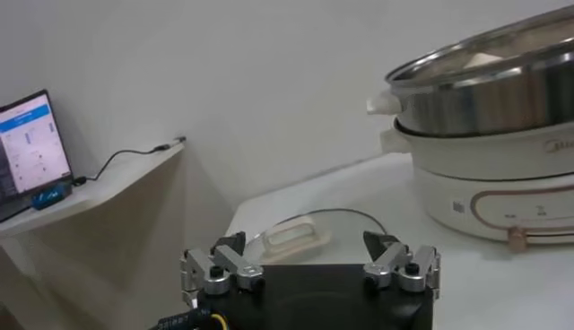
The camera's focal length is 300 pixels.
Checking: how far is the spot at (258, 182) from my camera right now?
Maybe 800 mm.

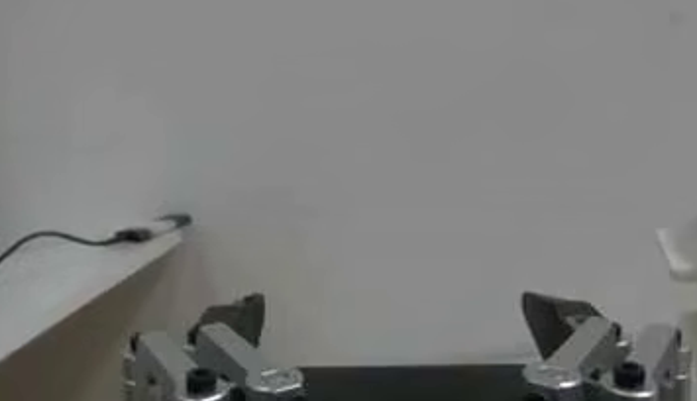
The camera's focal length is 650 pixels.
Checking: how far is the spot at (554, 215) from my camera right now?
Maybe 676 mm.

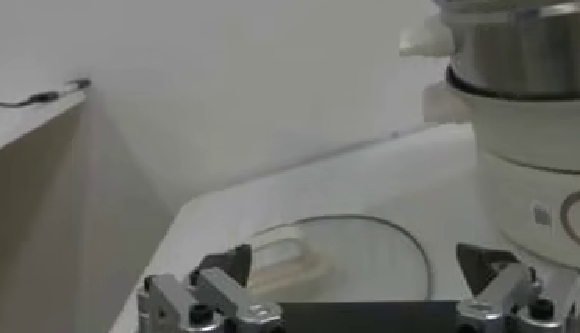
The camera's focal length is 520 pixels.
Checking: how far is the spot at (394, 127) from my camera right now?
Maybe 765 mm.

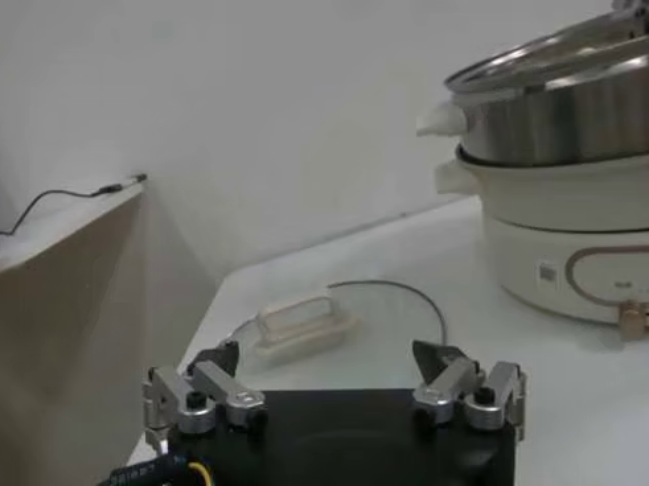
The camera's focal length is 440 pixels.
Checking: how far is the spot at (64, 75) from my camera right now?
Maybe 691 mm.

